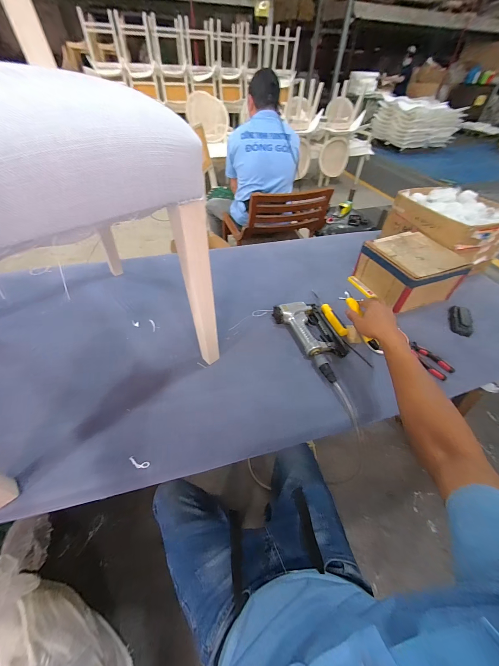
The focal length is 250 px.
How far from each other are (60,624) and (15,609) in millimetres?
115

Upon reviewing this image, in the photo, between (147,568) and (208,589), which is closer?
(208,589)

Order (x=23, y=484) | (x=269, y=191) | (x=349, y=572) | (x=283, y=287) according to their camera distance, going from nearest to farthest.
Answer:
(x=23, y=484) → (x=349, y=572) → (x=283, y=287) → (x=269, y=191)

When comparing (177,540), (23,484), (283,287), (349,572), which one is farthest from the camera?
(283,287)

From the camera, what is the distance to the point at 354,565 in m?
0.505

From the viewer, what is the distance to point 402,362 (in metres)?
0.455

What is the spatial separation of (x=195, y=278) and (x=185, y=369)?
24.5 centimetres

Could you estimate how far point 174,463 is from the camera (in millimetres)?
474

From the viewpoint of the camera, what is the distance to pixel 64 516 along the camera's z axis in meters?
1.049

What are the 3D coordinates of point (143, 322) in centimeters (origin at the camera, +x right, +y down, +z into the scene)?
(-29.5, -2.9, 70.2)

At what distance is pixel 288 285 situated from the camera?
893 mm

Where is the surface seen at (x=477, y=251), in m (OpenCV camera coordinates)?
(0.739, -0.264, 0.821)

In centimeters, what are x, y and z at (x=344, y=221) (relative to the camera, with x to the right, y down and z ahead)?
(71.8, -84.1, 191.7)

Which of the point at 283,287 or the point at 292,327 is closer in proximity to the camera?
the point at 292,327

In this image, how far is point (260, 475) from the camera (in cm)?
108.7

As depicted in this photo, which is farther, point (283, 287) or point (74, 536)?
point (74, 536)

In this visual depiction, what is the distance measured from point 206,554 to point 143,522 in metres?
0.629

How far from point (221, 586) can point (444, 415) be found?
52.7 cm

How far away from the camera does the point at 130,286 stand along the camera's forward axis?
32.73 inches

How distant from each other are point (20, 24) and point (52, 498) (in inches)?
32.84

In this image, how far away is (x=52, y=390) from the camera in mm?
552

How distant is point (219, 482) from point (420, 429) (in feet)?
3.533

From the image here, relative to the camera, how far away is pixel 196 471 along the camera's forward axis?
0.475 m
